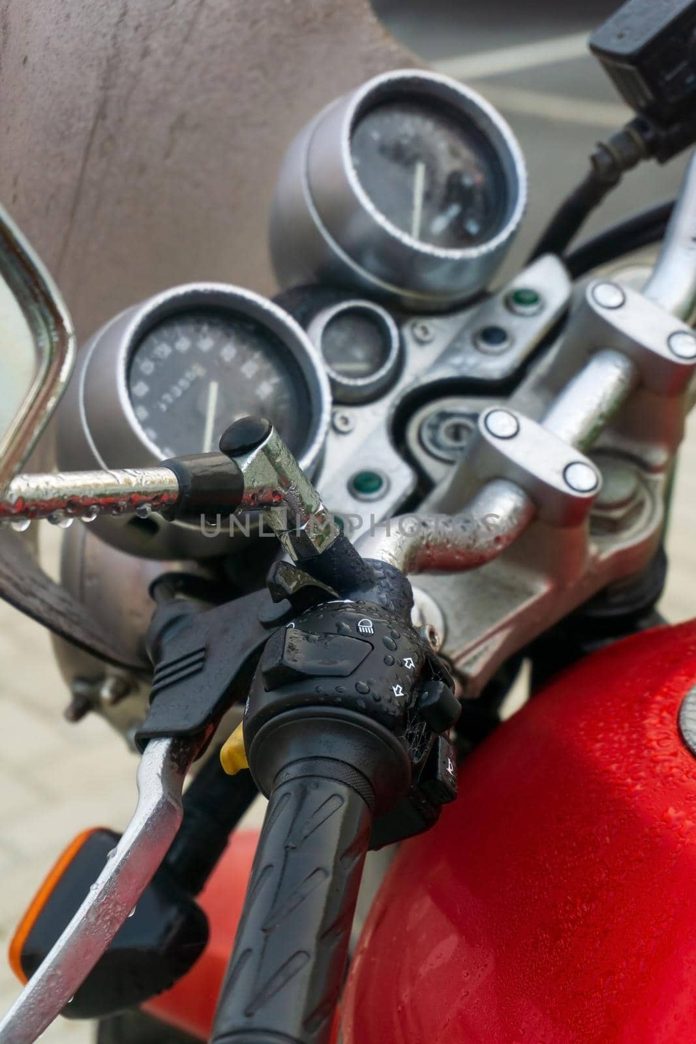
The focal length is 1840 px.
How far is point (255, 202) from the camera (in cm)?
75.8
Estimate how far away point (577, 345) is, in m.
0.65
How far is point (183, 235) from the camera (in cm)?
73.2
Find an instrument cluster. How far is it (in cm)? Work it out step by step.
Pixel: (355, 312)
Opposite edges: (96, 525), (518, 154)
Size in pixels = √((518 − 96)² + (525 − 154)²) = 562 px
Physical size ≈ 20.7 cm
Depth = focal length × physical size / size in pixels = 1840 × 20.7 / 562 = 67.8 cm
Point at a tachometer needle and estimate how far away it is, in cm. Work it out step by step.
Pixel: (417, 198)
Opposite edges: (414, 238), (421, 160)
Size in pixels = √((421 − 414)² + (238 − 160)²) = 78 px
Physical size ≈ 3.1 cm
Depth = focal length × physical size / size in pixels = 1840 × 3.1 / 78 = 73.1 cm
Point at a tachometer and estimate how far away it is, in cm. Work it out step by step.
Pixel: (401, 193)
Opposite edges: (271, 239), (520, 151)
Size in pixels = √((520 − 271)² + (239 − 151)²) = 264 px
Physical size ≈ 10.1 cm
Depth = focal length × physical size / size in pixels = 1840 × 10.1 / 264 = 70.4 cm
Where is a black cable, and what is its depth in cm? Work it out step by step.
Pixel: (594, 187)
Opposite edges: (532, 260), (642, 125)
Size in pixels = √((642 − 532)² + (260 − 125)²) = 174 px
Physical size ≈ 7.0 cm
Depth = focal length × physical size / size in pixels = 1840 × 7.0 / 174 = 74.0 cm
